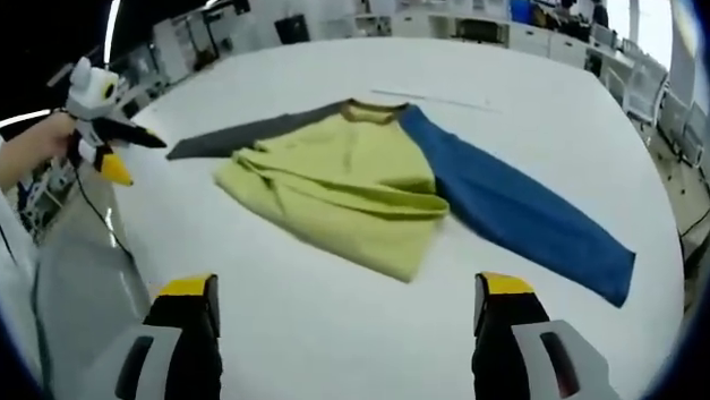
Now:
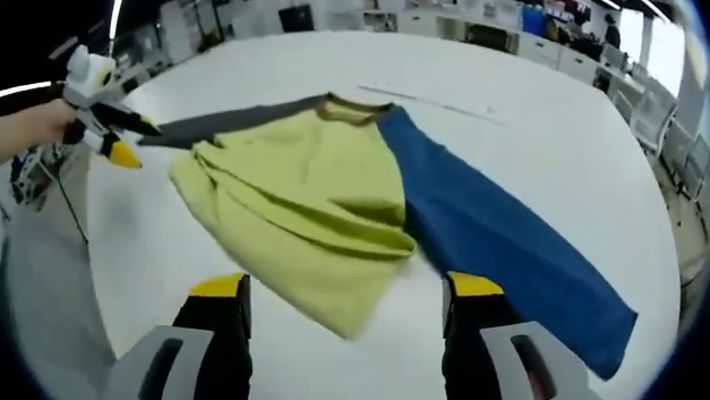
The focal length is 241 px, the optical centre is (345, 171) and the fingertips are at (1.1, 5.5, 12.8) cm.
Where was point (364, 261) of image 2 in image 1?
[410, 222]
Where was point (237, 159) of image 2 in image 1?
[285, 159]
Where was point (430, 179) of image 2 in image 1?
[450, 160]
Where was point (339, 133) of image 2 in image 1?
[368, 131]
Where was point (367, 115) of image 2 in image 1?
[387, 114]
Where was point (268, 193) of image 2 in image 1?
[325, 181]
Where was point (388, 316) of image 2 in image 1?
[436, 263]
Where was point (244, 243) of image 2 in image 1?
[313, 223]
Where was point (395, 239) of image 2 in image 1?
[431, 203]
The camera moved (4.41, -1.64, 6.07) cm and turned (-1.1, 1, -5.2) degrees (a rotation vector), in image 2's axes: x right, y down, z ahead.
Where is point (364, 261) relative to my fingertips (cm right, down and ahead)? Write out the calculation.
In image 1: (410, 222)
Lens distortion: small
With the camera's turn undone = (410, 222) rotated by (1.1, -1, 5.2) degrees = (401, 222)
Shift in y = 222 − 261 = -39 px
Pixels from centre = 222 − 171 = 51 px
Depth = (focal length × move down − pixels from centre × move ahead) ÷ shift = (241 × (-1.64) − 51 × 6.07) ÷ (-39) = (-395.24 − 309.57) ÷ (-39) = -704.81 ÷ (-39) = 18.1 cm
Right of the camera ≈ 1.4 cm
Down from the camera ≈ 7.1 cm
Offset = (right, down, depth) − fingertips = (1.4, 7.1, 18.1) − (1.1, 5.5, 12.8) = (0.3, 1.6, 5.3) cm
Between the fingers? no
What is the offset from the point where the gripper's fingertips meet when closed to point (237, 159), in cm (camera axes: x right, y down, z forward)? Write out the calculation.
In image 1: (285, 159)
Lens distortion: too large to triangulate
Depth ≈ 28.4 cm
Right of the camera ≈ -13.8 cm
Down from the camera ≈ -1.6 cm
Offset = (right, down, depth) − fingertips = (-13.8, -1.6, 28.4) − (1.1, 5.5, 12.8) = (-14.9, -7.1, 15.6) cm
Between the fingers? no
